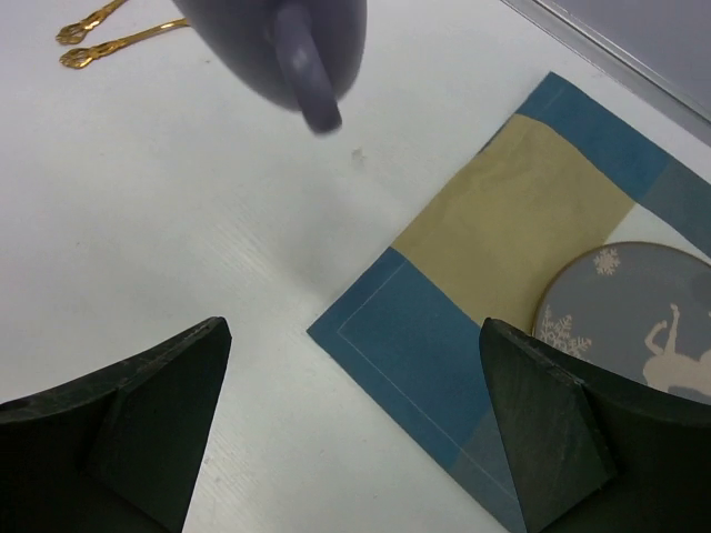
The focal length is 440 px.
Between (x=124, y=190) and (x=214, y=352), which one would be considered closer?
(x=214, y=352)

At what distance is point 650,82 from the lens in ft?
1.524

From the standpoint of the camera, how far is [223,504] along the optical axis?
1.122ft

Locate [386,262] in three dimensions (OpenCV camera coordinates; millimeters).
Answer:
(31, -2, 395)

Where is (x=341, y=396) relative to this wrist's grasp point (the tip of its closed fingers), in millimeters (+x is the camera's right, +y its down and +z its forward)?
(-8, 90, 217)

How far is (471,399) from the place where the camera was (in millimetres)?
367

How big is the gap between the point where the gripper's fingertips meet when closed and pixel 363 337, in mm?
233

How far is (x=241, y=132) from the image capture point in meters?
0.433

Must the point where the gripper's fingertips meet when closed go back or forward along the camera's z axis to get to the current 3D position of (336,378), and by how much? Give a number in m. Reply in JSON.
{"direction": "forward", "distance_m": 0.221}

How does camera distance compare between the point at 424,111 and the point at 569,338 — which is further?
the point at 424,111

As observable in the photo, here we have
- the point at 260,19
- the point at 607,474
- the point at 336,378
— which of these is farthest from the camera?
the point at 336,378

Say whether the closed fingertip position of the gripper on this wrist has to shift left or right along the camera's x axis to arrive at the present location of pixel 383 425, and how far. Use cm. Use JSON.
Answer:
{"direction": "right", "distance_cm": 2.6}

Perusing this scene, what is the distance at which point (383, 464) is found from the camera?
35.2 cm

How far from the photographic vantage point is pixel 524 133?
1.409 feet

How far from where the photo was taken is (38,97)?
1.441 ft

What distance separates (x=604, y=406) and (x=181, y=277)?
0.373m

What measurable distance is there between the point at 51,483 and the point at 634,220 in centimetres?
47.1

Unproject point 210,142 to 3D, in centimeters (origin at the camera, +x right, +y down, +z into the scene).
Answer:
(-13.9, -12.0, 42.9)

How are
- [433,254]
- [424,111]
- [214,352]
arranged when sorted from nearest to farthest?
[214,352] < [433,254] < [424,111]

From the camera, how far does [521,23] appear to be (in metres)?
0.475

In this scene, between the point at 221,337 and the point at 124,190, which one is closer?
the point at 221,337

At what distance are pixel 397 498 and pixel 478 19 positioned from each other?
19.08 inches

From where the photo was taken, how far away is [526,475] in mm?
108

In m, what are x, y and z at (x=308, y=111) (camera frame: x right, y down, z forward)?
(-0.016, -0.056, 0.160)

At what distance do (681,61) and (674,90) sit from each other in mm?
29

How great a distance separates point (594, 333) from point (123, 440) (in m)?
0.390

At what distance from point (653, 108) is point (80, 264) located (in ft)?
1.931
